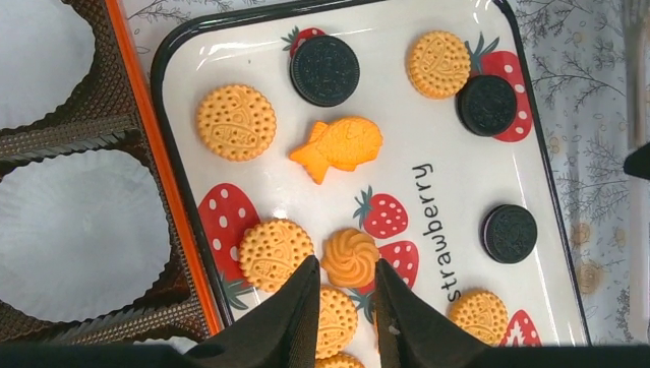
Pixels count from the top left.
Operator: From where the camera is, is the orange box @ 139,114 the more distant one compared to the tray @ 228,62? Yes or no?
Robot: no
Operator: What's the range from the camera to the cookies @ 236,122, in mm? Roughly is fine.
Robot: 279 mm
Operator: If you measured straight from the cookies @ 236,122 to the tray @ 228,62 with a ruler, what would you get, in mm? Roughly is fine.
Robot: 41 mm
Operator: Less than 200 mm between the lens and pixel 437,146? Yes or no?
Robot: no
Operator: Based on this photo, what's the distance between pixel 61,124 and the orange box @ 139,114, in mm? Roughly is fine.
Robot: 66 mm
